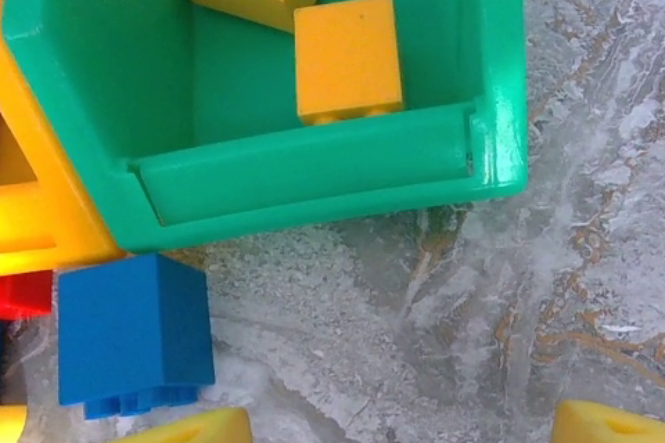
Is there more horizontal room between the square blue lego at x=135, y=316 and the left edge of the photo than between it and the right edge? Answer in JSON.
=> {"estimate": "no"}
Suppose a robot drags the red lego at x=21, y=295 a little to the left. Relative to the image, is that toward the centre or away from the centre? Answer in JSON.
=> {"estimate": "away from the centre"}
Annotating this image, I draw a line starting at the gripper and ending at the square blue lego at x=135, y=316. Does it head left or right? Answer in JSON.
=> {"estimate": "left"}
